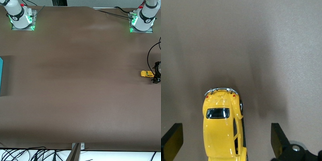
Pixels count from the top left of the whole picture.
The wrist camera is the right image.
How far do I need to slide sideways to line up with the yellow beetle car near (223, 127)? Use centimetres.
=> left 0.4 centimeters
